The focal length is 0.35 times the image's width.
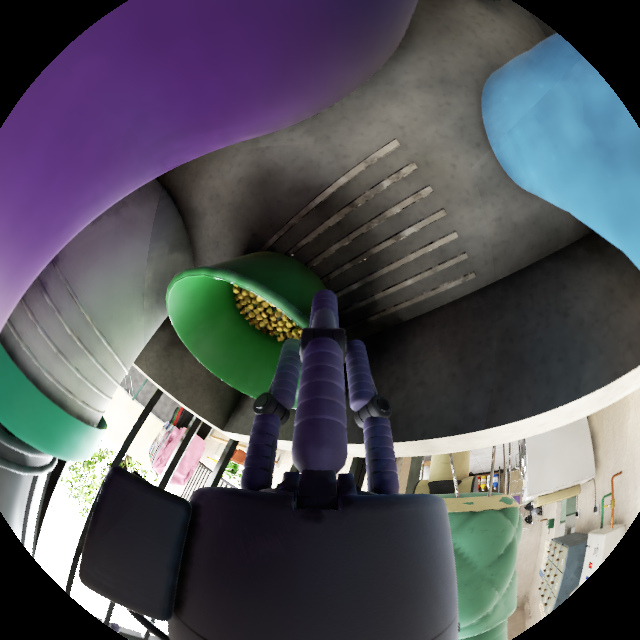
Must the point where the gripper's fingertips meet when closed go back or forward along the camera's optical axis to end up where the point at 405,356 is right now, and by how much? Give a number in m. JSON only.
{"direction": "forward", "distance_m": 0.030}

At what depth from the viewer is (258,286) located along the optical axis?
114 millimetres

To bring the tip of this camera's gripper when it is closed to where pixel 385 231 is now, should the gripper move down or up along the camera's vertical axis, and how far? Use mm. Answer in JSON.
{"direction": "up", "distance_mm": 76}

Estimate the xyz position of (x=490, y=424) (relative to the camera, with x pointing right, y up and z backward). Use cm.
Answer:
(8.4, -5.1, -8.0)

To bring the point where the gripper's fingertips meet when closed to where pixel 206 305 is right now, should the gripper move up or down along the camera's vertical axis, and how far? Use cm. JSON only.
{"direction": "up", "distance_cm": 2.9}

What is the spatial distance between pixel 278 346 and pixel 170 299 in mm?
133

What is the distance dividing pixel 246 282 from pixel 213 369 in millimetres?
153

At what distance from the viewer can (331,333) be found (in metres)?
0.079

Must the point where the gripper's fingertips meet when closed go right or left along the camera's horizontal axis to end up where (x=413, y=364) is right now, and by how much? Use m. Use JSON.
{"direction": "right", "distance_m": 0.065}

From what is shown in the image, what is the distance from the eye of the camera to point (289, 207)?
0.503ft

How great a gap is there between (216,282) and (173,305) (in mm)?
48

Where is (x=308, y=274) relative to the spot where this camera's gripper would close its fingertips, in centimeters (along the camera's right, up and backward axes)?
(-1.1, 5.0, -4.2)

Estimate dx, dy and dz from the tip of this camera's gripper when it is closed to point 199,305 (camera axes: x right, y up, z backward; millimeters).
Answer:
(-120, 28, -65)

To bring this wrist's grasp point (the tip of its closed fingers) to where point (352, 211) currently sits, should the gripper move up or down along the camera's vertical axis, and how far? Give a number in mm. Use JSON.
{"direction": "up", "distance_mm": 89}

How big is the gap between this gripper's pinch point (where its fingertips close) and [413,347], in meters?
0.076

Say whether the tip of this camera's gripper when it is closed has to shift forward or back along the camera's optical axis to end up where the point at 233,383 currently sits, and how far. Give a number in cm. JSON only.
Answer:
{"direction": "forward", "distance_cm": 9.7}

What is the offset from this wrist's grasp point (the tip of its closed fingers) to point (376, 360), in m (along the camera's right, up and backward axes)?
(0.045, -0.020, -0.052)

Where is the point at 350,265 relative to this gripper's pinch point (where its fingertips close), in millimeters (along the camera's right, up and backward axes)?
(21, 57, -39)

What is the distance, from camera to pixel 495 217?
107 mm

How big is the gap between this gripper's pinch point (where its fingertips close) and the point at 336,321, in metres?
0.033
